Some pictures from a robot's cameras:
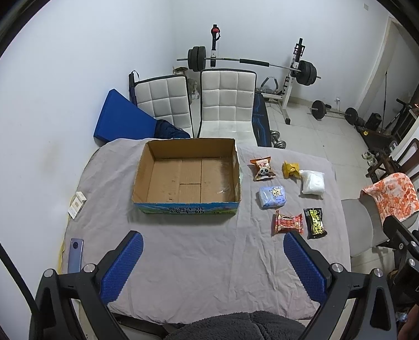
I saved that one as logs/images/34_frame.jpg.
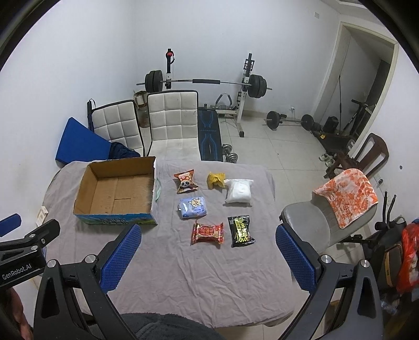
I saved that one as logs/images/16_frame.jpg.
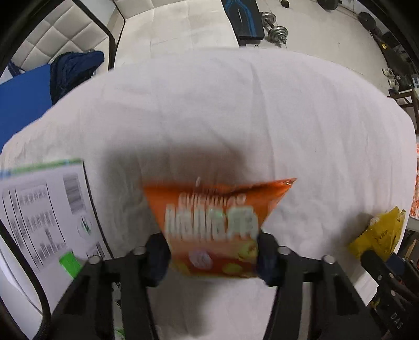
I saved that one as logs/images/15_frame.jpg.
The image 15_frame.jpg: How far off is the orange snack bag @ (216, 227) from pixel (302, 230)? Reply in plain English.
Roughly 0.068 m.
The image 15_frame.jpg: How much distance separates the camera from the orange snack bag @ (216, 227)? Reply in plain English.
Close to 0.075 m.
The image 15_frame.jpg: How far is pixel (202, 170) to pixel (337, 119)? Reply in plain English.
Somewhere around 0.105 m.
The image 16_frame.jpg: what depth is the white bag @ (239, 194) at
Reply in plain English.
The depth is 0.615 m.
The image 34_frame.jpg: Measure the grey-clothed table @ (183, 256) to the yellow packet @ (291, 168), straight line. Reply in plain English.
I get 0.483 m.
